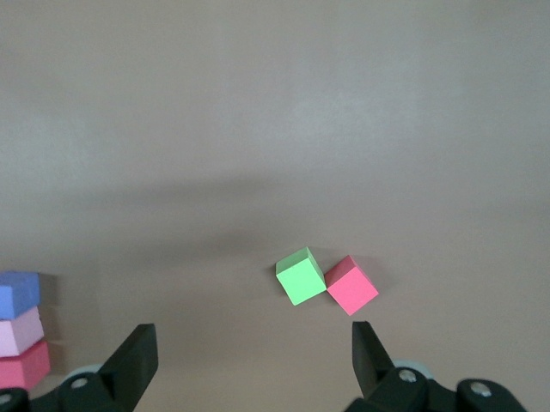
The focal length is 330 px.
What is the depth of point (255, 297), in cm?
58.8
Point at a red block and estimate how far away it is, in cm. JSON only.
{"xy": [21, 371], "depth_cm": 55.2}
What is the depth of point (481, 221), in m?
0.559
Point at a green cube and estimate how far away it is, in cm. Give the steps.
Location: (301, 276)
Edge pixels: (289, 255), (310, 297)
Size in pixels = sqrt((310 - 289)^2 + (297 - 255)^2) = 47 px
True size: about 7.5 cm
Distance from the camera = focal length * true size / size in pixels = 330 * 7.5 / 47 = 52.7 cm
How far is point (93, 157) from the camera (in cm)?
55.1
